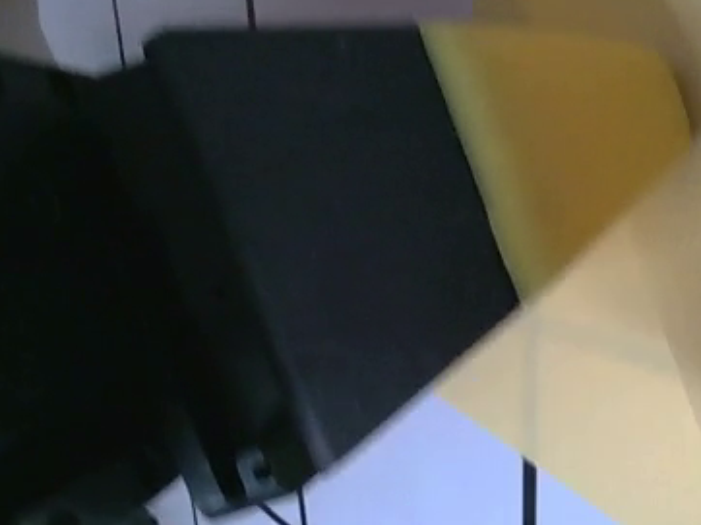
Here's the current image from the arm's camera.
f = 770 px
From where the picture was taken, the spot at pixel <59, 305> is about 0.096 meters away.
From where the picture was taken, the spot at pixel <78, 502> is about 0.096 meters away.
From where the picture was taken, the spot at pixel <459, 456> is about 0.171 meters away.
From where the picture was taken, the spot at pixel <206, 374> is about 0.106 meters away.
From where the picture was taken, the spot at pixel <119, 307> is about 0.104 meters away.
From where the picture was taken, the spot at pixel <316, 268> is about 0.094 meters away.
